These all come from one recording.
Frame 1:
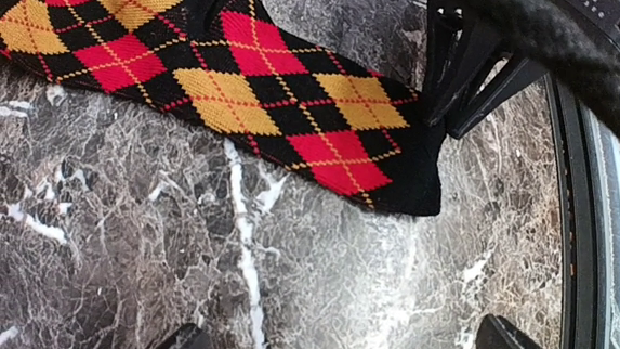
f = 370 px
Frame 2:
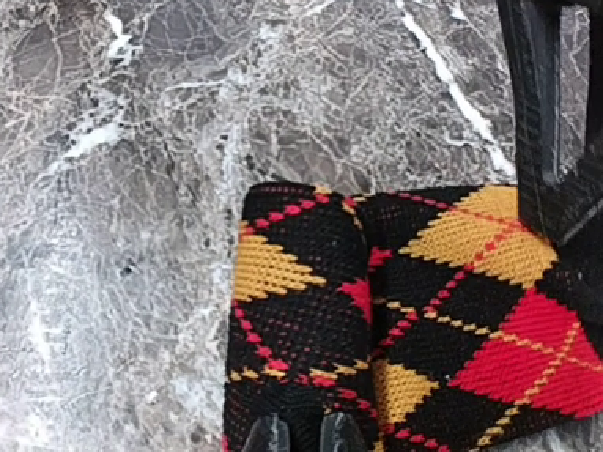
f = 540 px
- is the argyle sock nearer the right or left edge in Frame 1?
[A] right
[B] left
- [B]
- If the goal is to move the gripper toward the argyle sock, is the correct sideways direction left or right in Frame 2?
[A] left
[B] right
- [B]
